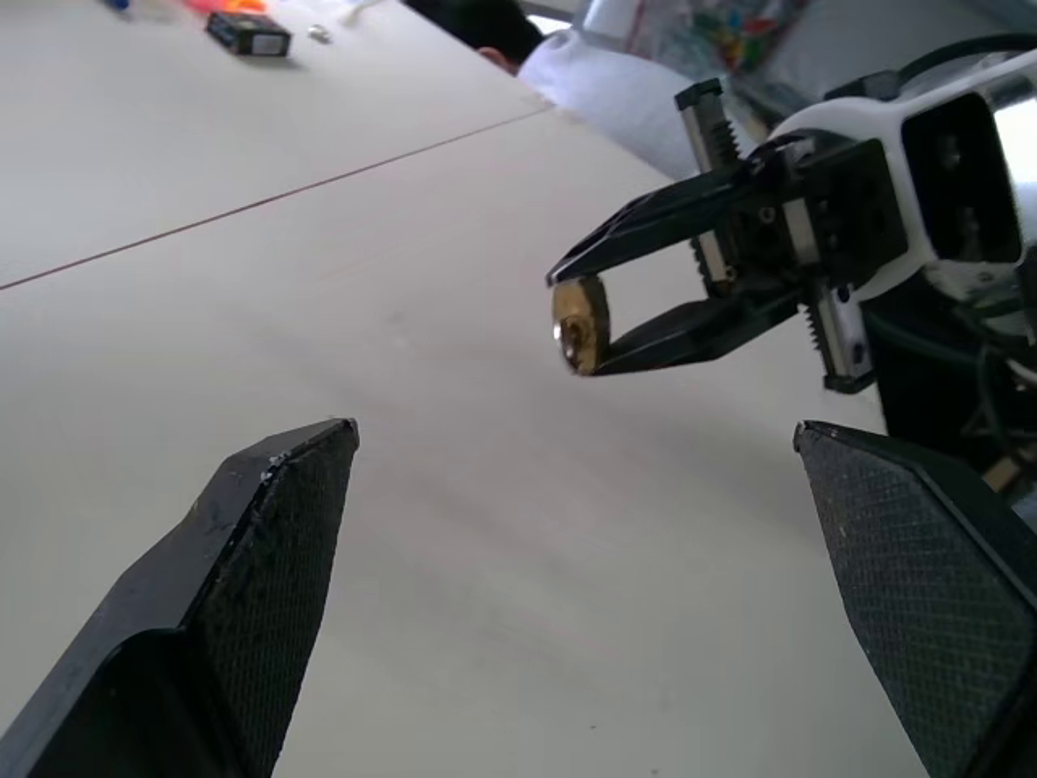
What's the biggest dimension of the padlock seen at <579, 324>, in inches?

1.0 in

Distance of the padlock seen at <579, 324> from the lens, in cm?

16.8 cm

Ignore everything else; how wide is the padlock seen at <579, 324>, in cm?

1.5 cm

